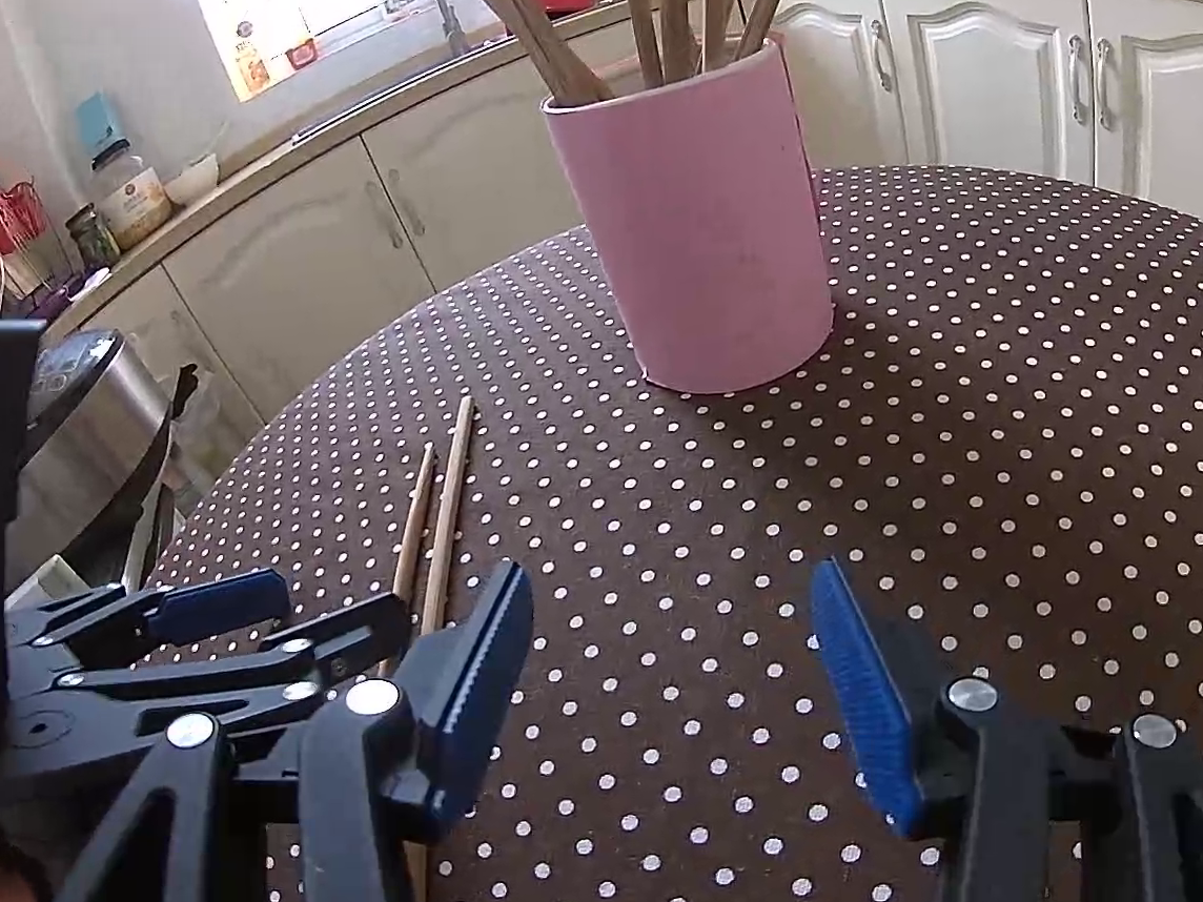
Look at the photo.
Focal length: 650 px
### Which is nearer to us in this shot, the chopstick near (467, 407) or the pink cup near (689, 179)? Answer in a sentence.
The pink cup is nearer the lens.

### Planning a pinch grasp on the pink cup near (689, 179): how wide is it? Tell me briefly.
Best guess: 74mm.

